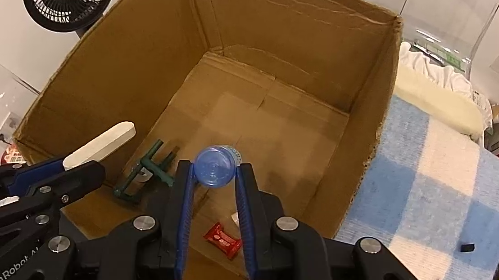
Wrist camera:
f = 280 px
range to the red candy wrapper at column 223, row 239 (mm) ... 325
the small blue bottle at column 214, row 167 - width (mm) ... 20
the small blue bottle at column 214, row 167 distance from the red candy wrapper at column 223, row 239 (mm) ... 252
